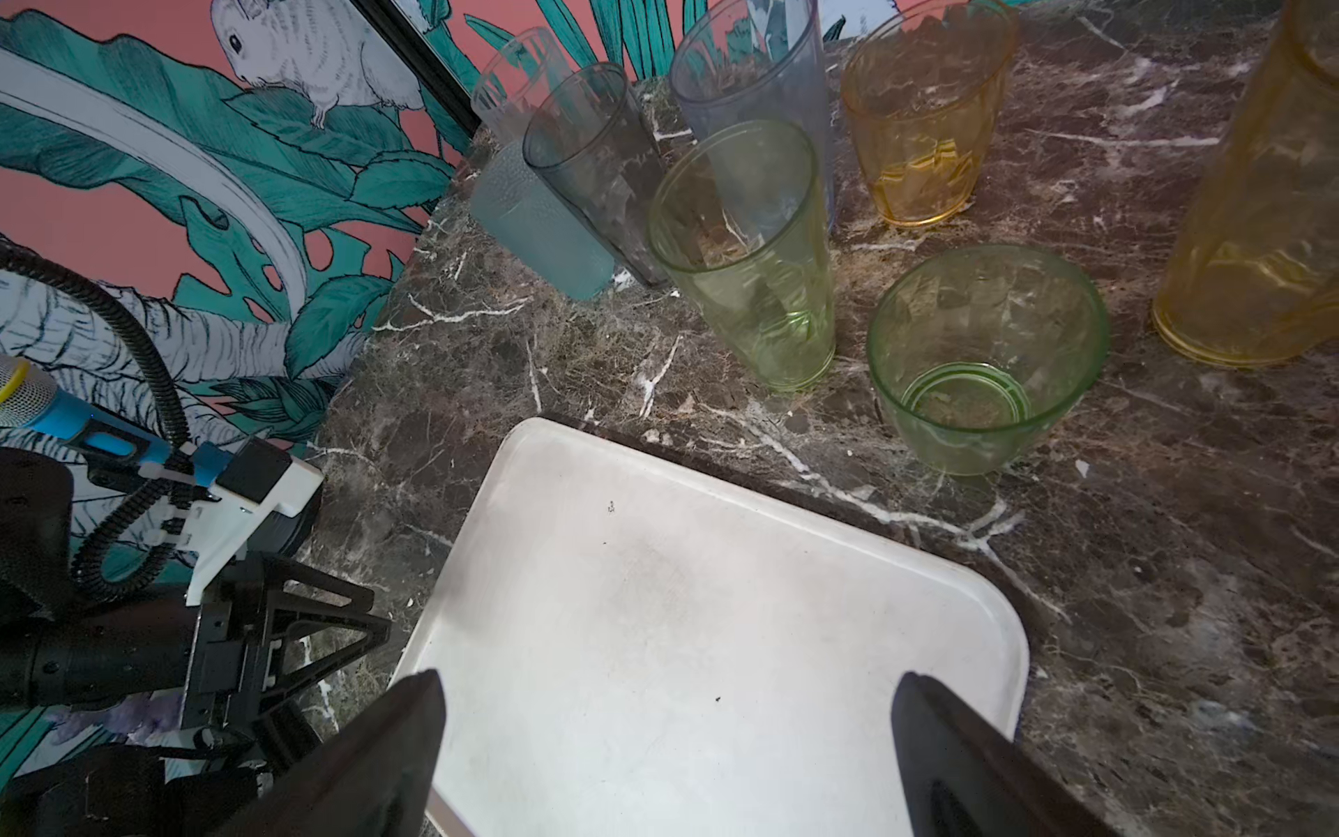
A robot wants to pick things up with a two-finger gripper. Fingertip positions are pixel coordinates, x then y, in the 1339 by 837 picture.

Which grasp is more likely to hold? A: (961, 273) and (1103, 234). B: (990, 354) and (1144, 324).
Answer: B

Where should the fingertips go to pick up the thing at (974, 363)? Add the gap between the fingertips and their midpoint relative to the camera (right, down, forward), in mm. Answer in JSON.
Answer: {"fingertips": [[875, 435], [1110, 390]], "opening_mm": 90, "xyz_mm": [144, -7, 210]}

